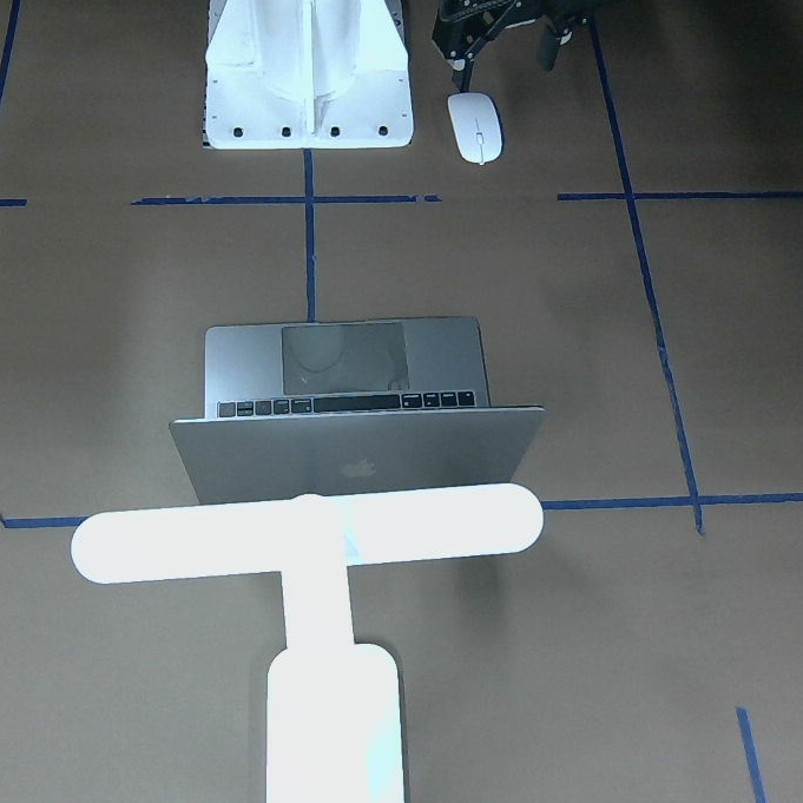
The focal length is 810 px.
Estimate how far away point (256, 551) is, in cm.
47.1
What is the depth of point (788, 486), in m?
0.872
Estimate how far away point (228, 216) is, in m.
0.979
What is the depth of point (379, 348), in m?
0.908
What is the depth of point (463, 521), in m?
0.483
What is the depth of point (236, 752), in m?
0.739
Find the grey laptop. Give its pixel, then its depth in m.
(305, 407), 0.872 m
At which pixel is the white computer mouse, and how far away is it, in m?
(475, 119), 1.027 m
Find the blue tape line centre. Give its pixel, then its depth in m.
(310, 250), 0.965 m
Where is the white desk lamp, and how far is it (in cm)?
(335, 743), 42.7 cm
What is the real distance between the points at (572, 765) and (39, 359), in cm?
68.4
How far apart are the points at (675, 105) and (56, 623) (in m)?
0.986
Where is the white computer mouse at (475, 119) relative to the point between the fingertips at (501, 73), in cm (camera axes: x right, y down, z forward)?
0.9, -4.9, 25.6
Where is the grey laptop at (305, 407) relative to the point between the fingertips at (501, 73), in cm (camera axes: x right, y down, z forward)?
-19.3, 31.5, 10.0
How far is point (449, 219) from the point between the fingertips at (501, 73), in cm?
24.7
